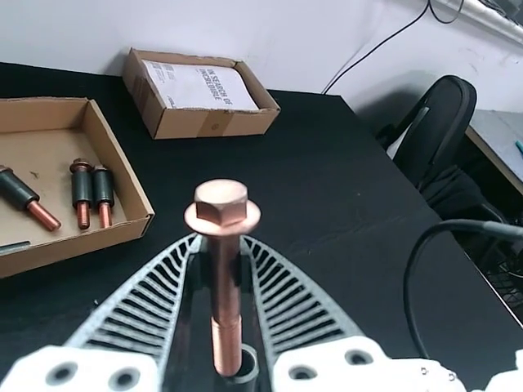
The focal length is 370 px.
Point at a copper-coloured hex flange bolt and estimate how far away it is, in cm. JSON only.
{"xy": [15, 191], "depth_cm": 30.8}
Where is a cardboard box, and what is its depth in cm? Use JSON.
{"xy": [46, 132], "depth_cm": 36.2}
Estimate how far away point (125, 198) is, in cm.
35.8
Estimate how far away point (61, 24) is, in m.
0.393
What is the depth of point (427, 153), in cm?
98.2
